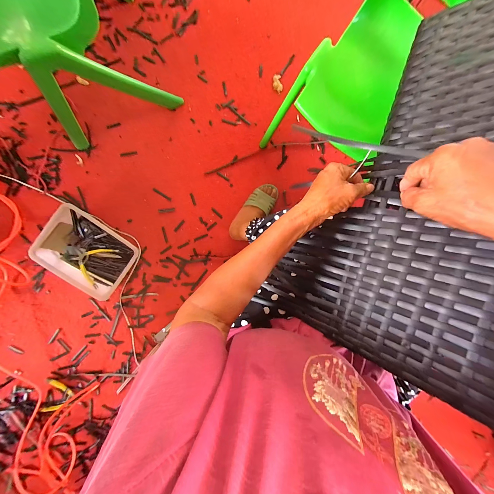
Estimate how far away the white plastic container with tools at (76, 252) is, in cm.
68.5
